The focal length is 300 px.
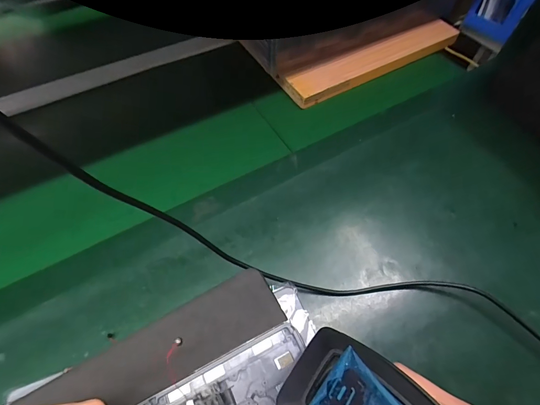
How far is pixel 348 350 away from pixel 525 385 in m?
0.26

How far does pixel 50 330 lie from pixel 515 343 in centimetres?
47.7

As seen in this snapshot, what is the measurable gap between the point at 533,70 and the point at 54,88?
0.73 m

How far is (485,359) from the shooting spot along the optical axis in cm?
30.4

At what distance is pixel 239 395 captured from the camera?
203mm

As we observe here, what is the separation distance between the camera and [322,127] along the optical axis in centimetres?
45.5

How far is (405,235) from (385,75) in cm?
29.4

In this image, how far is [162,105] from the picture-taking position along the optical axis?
576 mm

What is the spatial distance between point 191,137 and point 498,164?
1.443ft

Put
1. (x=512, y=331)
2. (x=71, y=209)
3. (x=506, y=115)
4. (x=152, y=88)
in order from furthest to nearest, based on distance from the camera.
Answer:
(x=152, y=88)
(x=506, y=115)
(x=71, y=209)
(x=512, y=331)

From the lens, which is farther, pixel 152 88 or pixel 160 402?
pixel 152 88

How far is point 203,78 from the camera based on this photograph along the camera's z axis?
56.6 cm

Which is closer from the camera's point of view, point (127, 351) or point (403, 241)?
point (127, 351)

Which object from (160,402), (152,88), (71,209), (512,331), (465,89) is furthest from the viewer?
(152,88)

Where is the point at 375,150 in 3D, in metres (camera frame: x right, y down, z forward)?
(0.152, -0.074, 0.430)

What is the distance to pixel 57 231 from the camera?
380 mm

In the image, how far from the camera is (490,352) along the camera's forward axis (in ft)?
1.01

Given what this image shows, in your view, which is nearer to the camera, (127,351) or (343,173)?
(127,351)

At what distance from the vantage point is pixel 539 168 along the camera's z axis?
411 millimetres

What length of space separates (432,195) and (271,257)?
0.749 ft

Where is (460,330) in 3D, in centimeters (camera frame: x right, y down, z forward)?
(20.0, 13.4, 31.5)

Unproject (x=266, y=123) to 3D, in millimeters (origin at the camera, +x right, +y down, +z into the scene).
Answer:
(-5, -124, 472)

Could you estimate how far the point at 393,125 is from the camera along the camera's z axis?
0.45 metres
